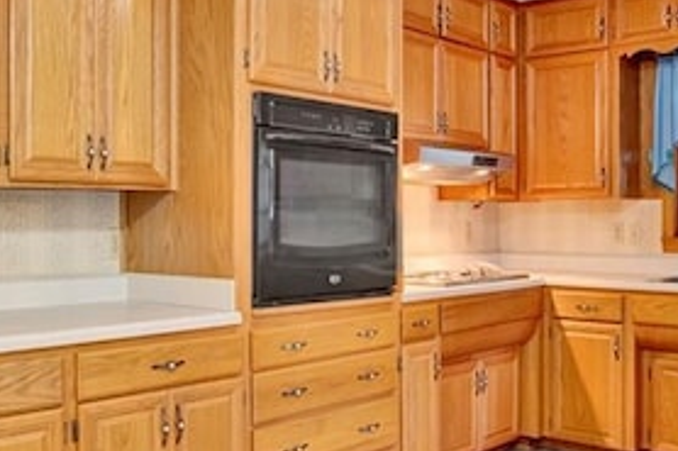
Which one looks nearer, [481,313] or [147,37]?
[147,37]

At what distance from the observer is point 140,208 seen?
316 cm

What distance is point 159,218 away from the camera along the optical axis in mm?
3091

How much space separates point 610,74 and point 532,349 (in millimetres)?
1526

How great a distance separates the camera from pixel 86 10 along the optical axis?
2.75 meters

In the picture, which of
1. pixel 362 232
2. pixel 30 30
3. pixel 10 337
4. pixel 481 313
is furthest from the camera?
pixel 481 313

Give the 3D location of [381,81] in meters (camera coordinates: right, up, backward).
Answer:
(0.17, 0.58, -3.42)

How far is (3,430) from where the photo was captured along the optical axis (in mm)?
2184

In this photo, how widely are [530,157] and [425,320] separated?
1588 millimetres

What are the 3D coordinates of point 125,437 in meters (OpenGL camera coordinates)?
(-0.64, -0.63, -2.46)

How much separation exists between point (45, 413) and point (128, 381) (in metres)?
0.28

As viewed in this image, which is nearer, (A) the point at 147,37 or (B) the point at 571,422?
(A) the point at 147,37

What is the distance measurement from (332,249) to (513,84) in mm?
2120

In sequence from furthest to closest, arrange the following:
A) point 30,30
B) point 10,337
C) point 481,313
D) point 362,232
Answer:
1. point 481,313
2. point 362,232
3. point 30,30
4. point 10,337

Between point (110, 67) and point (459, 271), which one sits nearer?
point (110, 67)

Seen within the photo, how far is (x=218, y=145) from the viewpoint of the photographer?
2.88m

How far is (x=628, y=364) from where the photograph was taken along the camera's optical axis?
4.19 metres

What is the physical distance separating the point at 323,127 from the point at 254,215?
47 cm

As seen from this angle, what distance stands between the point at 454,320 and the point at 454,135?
1023mm

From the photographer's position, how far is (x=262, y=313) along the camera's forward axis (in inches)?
114

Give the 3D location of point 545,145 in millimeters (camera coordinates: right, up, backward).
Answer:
(1146, 449, -4772)

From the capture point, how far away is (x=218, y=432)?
273 centimetres

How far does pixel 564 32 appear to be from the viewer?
15.5 ft
